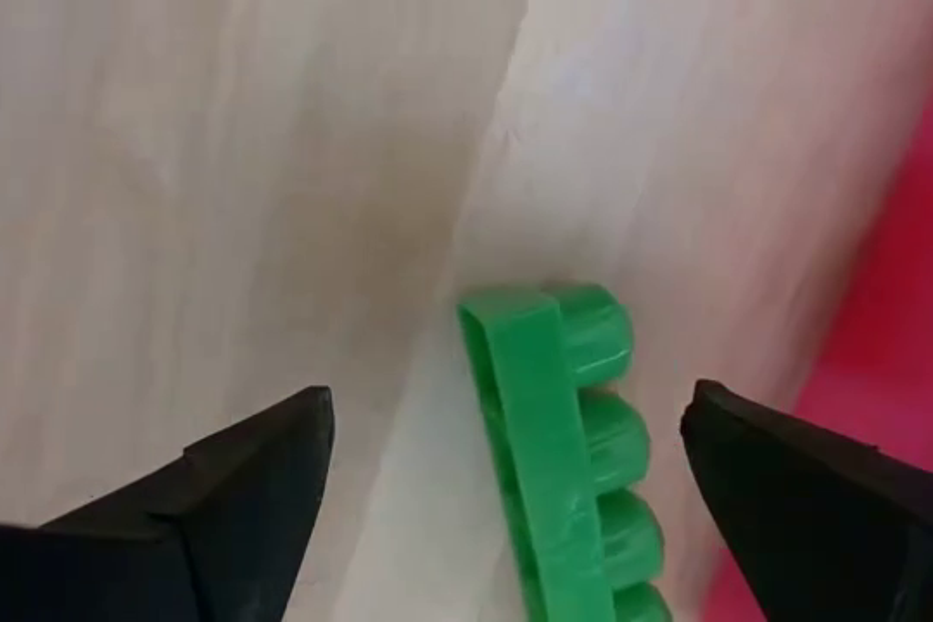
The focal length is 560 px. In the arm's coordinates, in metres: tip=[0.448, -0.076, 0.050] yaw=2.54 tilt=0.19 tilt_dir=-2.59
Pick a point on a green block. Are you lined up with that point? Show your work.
Green block: pixel (565, 439)
Where the gripper would land: (494, 379)
Offset right in the image ≈ 0.017 m
Offset up in the image ≈ -0.015 m
Image right, in the arm's axes = (cos(yaw), sin(yaw)) = (cos(2.54), sin(2.54)) = (-0.824, 0.566)
Image up, in the arm's axes = (-sin(yaw), cos(yaw)) = (-0.566, -0.824)
Move = offset right * image right + offset up * image up = 0.017 * (-0.824, 0.566) + (-0.015) * (-0.566, -0.824) = (-0.006, 0.022) m
Goal = tip + move = (0.448, -0.076) + (-0.006, 0.022) = (0.442, -0.054) m
Length of the move = sqrt((-0.006)^2 + 0.022^2) = 0.023 m
Lined up (within 0.02 m)? 0.023 >= 0.02, so no
